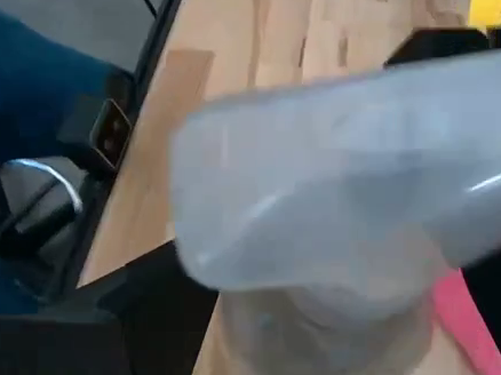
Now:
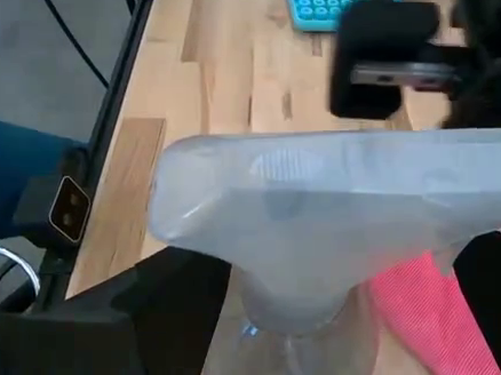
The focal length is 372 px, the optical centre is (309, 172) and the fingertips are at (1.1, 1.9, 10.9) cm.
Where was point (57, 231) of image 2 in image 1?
[98, 155]
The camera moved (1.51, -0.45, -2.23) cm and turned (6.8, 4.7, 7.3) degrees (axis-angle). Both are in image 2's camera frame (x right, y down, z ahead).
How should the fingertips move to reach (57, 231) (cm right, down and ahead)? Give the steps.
Same point in image 1: (98, 155)
Lens distortion: small
With the camera's turn undone = (98, 155) rotated by (-6.8, -4.7, -7.3) degrees = (57, 230)
Disparity in y = 230 - 231 = -1 px, too small to triangulate
Depth ≈ 28.2 cm
Right of the camera ≈ -19.3 cm
Down from the camera ≈ 4.5 cm
Offset = (right, down, depth) - fingertips = (-19.3, 4.5, 28.2) - (1.1, 1.9, 10.9) = (-20.4, 2.6, 17.3) cm
Is that point where the fingertips would close? no
